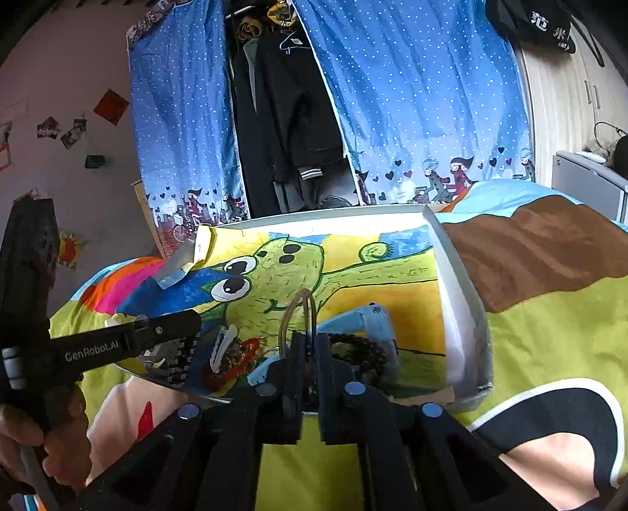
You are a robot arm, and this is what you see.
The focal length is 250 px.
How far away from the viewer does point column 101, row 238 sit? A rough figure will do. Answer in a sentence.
The camera is 157 cm from point column 101, row 238.
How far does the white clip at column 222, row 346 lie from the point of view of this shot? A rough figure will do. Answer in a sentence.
The depth is 20 cm.
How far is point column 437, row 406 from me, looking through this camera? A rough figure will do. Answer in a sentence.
It's 6 cm away.
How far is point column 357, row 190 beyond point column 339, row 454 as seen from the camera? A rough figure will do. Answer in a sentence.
Depth difference is 71 cm.
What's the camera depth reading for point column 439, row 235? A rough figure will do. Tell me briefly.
25 cm or so.
